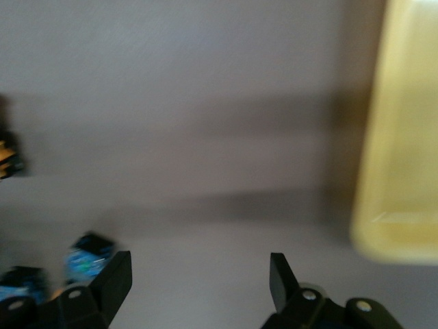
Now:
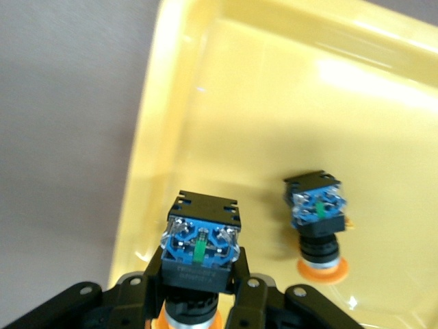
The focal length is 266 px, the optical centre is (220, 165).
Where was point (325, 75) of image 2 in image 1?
out of view
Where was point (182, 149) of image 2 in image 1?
[404, 68]
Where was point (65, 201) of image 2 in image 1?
[293, 152]
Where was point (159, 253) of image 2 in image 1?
on the gripper
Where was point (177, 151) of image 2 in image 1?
[400, 70]
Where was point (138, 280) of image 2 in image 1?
on the gripper
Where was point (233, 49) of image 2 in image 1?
out of view
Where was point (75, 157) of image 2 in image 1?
[300, 106]
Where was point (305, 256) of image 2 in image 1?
out of view
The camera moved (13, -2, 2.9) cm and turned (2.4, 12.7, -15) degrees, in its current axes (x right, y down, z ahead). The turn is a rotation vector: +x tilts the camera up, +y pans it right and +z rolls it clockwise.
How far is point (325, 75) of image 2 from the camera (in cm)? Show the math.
In image 1: out of view, so can't triangulate
Estimated depth ≈ 18.0 cm
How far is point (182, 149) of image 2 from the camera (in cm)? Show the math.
In image 1: (404, 68)
Lens distortion: small
Without the rotation = (404, 68) rotated by (-2.4, -12.7, 15) degrees = (341, 128)
Parallax in x = 341 − 182 = 159 px
Pixels from centre = 341 − 220 = 121 px
Depth = (focal length × move right − pixels from centre × move ahead) ÷ parallax = (266 × 13 − 121 × 2.9) ÷ 159 = (3458 − 350.9) ÷ 159 = 3107.1 ÷ 159 = 19.5 cm
